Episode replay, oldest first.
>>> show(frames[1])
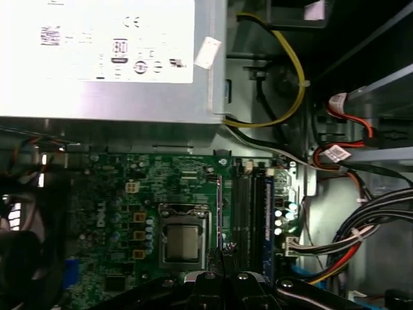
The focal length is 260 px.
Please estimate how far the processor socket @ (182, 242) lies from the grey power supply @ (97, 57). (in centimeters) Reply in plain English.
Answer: Straight-line distance, the processor socket @ (182, 242) to the grey power supply @ (97, 57): 18.9 centimetres.
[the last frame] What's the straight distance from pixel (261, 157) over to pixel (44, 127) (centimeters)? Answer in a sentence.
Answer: Pixel (261, 157) and pixel (44, 127) are 19.3 centimetres apart.
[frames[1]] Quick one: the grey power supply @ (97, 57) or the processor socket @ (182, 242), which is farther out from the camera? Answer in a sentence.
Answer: Measured from the camera, the farther of the processor socket @ (182, 242) and the grey power supply @ (97, 57) is the processor socket.
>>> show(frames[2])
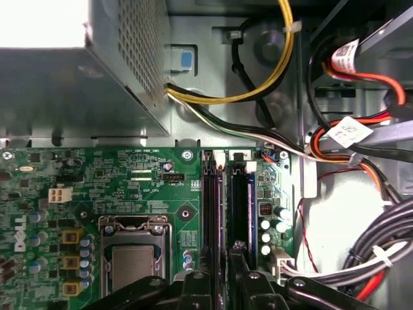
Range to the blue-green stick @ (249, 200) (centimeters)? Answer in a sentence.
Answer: In this image, the depth of the blue-green stick @ (249, 200) is roughly 17.2 centimetres.
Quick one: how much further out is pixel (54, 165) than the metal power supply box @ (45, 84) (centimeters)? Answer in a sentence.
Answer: Seen from the camera, pixel (54, 165) lies further off than the metal power supply box @ (45, 84) by about 11.5 centimetres.
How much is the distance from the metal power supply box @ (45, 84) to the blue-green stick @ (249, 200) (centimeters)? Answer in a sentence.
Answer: The distance of the metal power supply box @ (45, 84) from the blue-green stick @ (249, 200) is about 13.3 centimetres.
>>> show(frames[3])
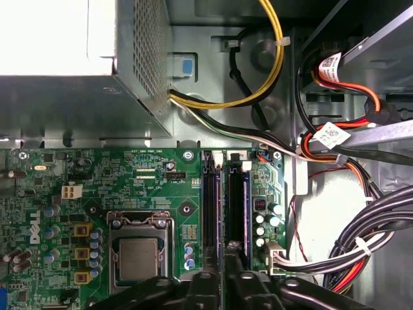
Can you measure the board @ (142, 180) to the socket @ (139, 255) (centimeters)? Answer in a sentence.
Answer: The board @ (142, 180) and the socket @ (139, 255) sit about 5.9 centimetres from each other.
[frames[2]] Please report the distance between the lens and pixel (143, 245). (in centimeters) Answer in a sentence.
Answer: The camera is separated from pixel (143, 245) by 18.4 centimetres.
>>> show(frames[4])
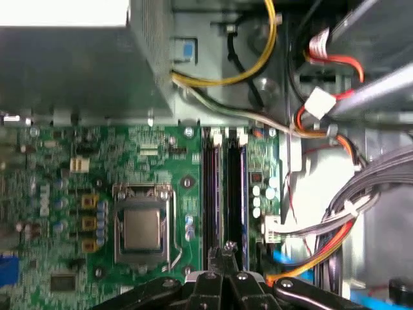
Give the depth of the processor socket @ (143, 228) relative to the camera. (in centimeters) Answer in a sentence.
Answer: Relative to the camera, the processor socket @ (143, 228) sits at a depth of 21.2 centimetres.
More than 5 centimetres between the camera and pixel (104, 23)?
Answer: yes
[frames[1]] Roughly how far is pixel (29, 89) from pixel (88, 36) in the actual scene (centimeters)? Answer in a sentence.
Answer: The distance of pixel (29, 89) from pixel (88, 36) is about 3.8 centimetres.
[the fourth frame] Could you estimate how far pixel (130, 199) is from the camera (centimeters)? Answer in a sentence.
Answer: From where the picture was taken, pixel (130, 199) is about 21.4 centimetres away.
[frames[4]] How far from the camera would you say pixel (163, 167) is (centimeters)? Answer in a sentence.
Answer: The range from the camera to pixel (163, 167) is 22.0 centimetres.
